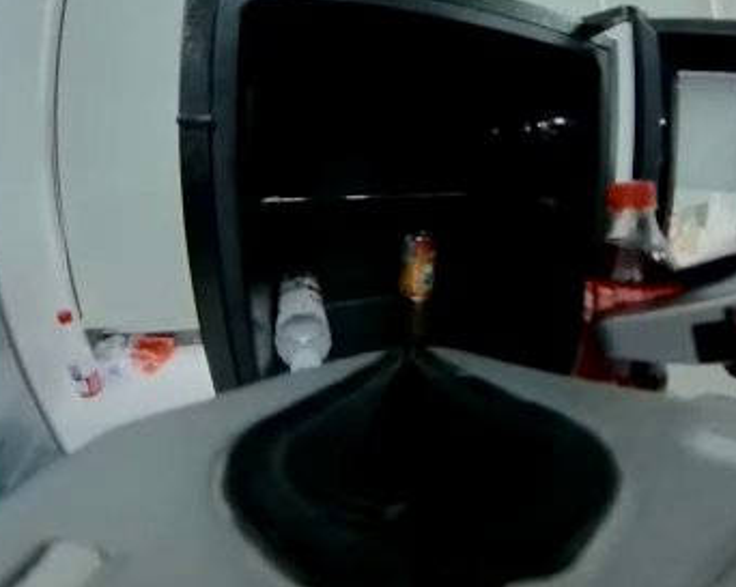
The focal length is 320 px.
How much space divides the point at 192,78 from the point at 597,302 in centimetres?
27.9

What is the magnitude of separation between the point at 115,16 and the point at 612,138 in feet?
3.265

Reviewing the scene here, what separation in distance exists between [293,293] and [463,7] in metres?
0.402

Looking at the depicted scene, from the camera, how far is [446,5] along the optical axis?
6.86 inches

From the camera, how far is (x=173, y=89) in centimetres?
58.9

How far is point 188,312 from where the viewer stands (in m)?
0.840

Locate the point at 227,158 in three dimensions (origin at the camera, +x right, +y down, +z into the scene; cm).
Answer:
(-9.3, -8.2, 18.8)

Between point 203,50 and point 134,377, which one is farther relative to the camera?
point 134,377

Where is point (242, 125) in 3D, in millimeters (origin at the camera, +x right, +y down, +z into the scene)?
(-89, -110, 195)

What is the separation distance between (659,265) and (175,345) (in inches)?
42.92

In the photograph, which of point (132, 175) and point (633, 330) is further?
point (132, 175)

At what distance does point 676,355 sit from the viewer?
0.121 meters

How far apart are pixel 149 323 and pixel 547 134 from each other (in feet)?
3.208

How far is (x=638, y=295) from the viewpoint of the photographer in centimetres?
15.0

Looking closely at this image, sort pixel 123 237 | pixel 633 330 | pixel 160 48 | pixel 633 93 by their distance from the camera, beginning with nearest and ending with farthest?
pixel 633 330 → pixel 633 93 → pixel 160 48 → pixel 123 237

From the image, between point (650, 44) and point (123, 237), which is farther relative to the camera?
point (123, 237)

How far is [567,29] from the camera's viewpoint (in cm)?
20.1

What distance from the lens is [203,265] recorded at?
213 millimetres

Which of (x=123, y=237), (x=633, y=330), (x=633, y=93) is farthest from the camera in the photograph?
(x=123, y=237)

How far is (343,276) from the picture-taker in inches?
23.11

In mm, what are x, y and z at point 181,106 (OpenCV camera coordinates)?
(-120, -108, 165)

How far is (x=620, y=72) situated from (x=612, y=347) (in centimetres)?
27.4

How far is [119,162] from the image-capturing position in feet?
2.061
